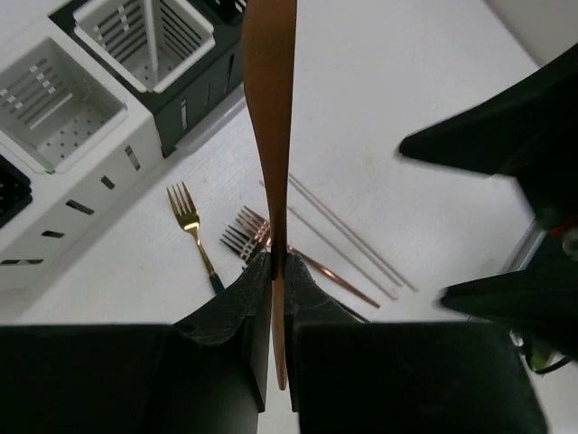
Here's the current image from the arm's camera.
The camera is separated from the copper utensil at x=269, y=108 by 4 in.
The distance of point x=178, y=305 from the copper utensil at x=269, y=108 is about 13 in.
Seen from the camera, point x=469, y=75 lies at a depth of 21 in.
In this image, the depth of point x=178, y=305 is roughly 15 in.
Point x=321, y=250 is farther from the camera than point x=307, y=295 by 14 in.
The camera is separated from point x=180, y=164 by 16 in.
